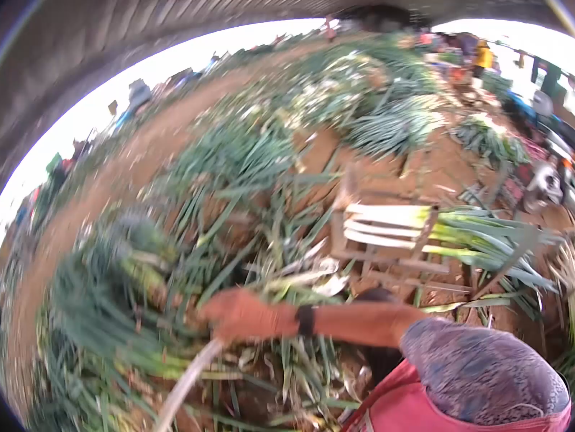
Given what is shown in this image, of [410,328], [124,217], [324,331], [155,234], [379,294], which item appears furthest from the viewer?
[124,217]

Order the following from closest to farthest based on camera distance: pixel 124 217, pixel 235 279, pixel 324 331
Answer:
pixel 324 331 → pixel 235 279 → pixel 124 217

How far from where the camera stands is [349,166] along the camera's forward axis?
791mm

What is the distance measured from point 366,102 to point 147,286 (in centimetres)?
209.2

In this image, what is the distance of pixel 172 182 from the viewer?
1.557 metres

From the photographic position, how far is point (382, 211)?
2.269 feet

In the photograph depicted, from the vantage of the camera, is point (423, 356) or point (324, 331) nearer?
point (423, 356)

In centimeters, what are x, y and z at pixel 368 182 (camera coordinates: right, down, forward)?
(42.3, -17.8, 110.2)

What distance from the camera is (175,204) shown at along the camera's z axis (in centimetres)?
134.5

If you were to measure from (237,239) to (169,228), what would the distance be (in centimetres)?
46.7

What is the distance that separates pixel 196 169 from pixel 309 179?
864 mm

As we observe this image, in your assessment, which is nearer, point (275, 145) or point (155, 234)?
point (155, 234)

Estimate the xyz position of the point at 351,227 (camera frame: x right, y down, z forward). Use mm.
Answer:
(210, 38, 706)

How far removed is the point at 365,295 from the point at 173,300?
777mm

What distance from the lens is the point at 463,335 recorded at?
0.145 meters

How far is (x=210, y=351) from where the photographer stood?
1.124 feet

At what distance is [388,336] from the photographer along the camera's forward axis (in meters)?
0.273

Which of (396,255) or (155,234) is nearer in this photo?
(396,255)

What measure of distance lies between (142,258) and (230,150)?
99.7 centimetres

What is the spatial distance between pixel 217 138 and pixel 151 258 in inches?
47.01

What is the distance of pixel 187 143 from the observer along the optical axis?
2008mm

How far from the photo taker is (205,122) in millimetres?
2157

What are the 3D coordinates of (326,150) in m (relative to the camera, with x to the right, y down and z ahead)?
(0.257, -0.433, 1.410)
